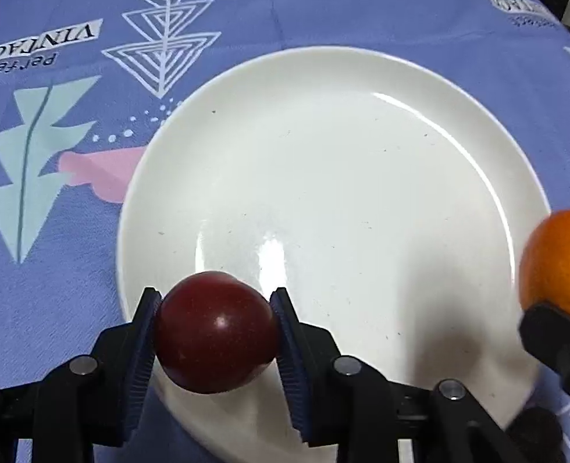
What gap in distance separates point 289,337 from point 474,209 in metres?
0.174

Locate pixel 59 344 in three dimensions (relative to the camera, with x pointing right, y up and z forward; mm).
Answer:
(-125, -68, 168)

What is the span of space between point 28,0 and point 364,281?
49.6 cm

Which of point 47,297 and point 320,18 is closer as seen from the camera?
point 47,297

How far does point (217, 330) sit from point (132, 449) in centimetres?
12.2

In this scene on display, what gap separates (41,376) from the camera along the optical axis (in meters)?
0.159

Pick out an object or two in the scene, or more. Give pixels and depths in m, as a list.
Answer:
- white plate (335,154): 0.218 m
- dark red plum (217,340): 0.092 m

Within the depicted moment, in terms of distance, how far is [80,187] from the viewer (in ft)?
0.661

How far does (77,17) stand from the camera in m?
0.279

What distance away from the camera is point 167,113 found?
0.232 meters

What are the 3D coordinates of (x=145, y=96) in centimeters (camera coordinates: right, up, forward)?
(-10.1, 10.1, 23.7)

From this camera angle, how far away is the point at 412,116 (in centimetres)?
22.9

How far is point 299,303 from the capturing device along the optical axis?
0.602ft

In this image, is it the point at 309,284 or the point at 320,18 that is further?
the point at 320,18

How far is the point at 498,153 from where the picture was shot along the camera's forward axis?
20.8cm

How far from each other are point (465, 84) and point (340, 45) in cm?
11.3

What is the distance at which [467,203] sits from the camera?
21.2cm

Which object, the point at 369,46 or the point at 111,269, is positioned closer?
the point at 111,269
